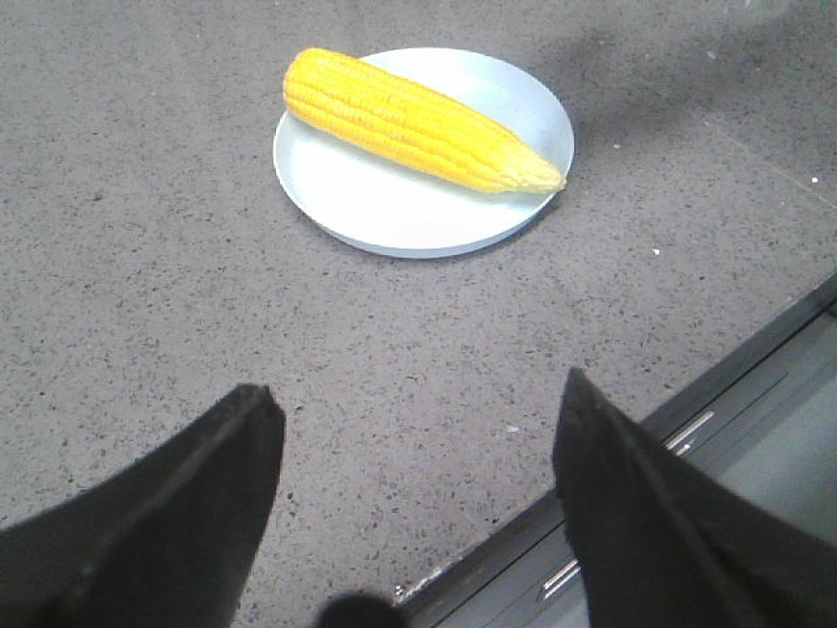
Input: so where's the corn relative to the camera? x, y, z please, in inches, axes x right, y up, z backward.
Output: (-1.6, 4.2, -14.7)
